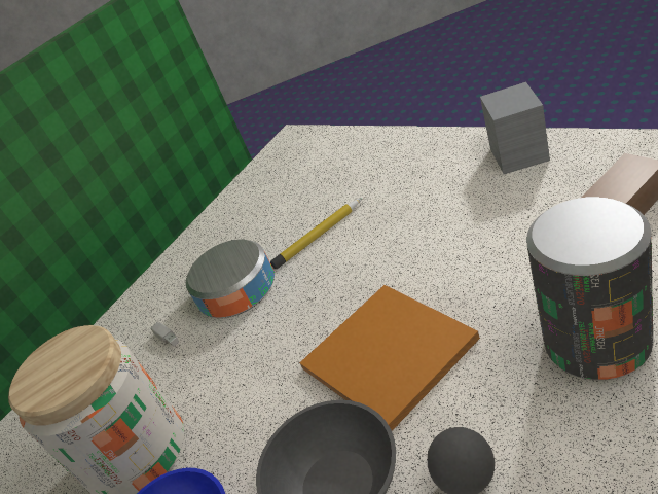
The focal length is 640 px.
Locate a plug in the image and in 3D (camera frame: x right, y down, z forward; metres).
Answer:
[165,333], at (-0.159, 0.084, 0.626)

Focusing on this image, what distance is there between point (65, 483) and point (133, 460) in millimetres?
101

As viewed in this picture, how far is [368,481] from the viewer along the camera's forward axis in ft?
1.45

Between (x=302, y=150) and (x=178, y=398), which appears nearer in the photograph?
(x=178, y=398)

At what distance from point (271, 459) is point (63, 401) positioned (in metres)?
0.15

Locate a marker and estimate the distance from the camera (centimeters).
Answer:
(314, 234), 67.5 centimeters

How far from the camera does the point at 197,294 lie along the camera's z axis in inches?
24.36

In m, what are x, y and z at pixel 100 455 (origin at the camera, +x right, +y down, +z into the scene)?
(-0.164, 0.149, 0.462)

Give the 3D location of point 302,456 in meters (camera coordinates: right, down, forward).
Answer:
(-0.019, 0.152, 0.469)

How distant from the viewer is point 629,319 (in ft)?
1.34

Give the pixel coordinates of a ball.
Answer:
(461, 461)

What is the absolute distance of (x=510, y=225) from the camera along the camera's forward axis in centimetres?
60.1

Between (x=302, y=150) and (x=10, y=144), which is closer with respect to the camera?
(x=10, y=144)

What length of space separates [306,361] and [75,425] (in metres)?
0.19

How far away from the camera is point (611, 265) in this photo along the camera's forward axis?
38.2 centimetres

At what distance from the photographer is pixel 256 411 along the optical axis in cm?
52.8

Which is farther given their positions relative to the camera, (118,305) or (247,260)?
(118,305)

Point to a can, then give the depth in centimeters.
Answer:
(593,286), 39.0 centimeters

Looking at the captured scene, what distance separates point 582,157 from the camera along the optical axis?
644 millimetres

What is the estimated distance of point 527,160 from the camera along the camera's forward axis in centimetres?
65.5

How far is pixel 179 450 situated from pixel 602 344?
0.33 meters
